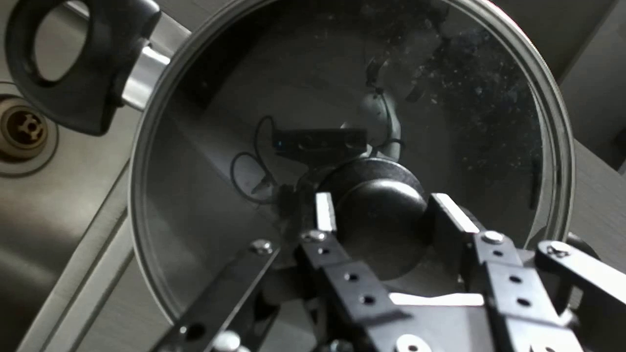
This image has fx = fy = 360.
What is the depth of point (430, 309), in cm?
9.4
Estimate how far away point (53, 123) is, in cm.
46.3
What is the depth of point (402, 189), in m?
0.16
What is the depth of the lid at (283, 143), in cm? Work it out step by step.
Actual size ~ 24.5 cm
Edge pixels: (133, 175), (556, 87)
Size in pixels = sqrt((556 - 133)**2 + (175 - 87)**2) = 432 px
Depth = focal length * actual size / size in pixels = 360 * 24.5 / 432 = 20.4 cm
